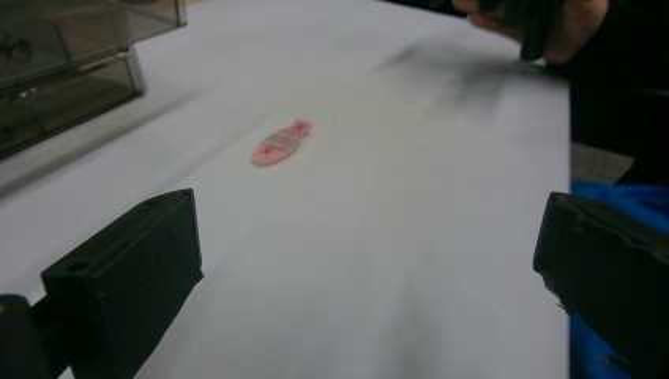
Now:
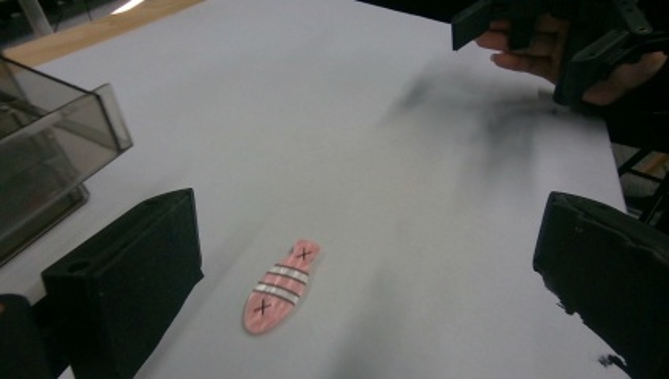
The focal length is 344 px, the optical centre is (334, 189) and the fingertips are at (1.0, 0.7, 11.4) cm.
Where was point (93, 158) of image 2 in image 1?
[154, 28]
